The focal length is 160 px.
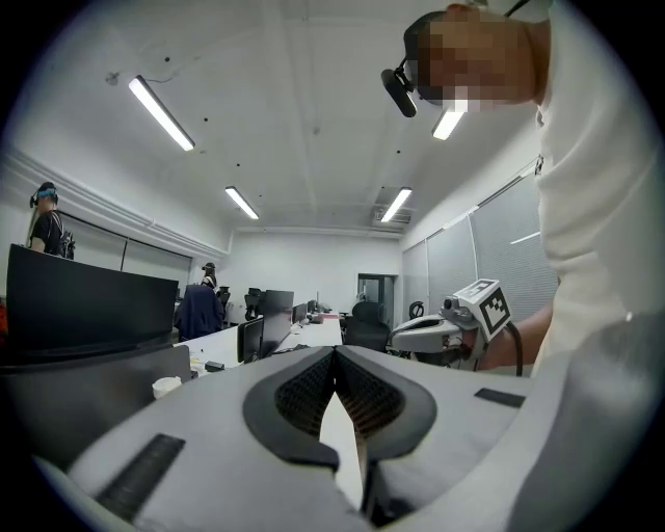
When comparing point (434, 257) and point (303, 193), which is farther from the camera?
point (303, 193)

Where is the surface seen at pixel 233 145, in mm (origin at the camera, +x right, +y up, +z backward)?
(-1783, 2132, -2106)

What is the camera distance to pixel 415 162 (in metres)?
2.699

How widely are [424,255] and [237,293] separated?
16.133 feet

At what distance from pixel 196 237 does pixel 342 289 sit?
13.163 ft

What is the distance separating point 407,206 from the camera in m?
3.744

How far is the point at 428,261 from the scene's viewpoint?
2.926 m

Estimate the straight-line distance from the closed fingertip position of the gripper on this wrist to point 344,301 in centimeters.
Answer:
418.8

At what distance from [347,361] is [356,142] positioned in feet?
10.373

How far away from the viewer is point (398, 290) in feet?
14.038

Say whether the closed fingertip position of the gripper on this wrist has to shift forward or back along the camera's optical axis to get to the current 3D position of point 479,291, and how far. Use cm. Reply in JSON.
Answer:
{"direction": "forward", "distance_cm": 8.3}

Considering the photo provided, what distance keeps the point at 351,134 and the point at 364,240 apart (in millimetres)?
2815

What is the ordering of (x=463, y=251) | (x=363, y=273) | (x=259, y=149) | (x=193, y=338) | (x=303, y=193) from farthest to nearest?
(x=363, y=273) > (x=303, y=193) > (x=259, y=149) > (x=463, y=251) > (x=193, y=338)

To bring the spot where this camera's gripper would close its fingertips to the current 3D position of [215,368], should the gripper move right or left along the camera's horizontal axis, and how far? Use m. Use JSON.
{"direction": "left", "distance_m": 0.594}

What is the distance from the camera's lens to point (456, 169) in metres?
1.973

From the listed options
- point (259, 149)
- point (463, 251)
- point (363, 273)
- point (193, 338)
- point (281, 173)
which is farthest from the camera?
point (363, 273)

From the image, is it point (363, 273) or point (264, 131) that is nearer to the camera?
point (264, 131)

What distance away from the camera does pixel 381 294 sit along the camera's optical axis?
4585 millimetres

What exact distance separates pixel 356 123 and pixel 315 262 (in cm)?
332.6

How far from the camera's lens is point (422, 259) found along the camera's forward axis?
317.6 centimetres

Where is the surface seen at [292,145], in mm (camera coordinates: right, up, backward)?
(-723, 2112, -2329)

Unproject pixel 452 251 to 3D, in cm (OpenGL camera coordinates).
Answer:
(195.5, 22.3, -221.8)

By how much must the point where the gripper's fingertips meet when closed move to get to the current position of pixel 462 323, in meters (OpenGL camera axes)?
(0.182, -0.032, -0.075)

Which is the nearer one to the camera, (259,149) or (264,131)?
(264,131)

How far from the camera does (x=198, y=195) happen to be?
3.031 m

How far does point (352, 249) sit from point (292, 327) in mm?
3063

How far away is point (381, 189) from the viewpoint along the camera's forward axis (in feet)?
11.934
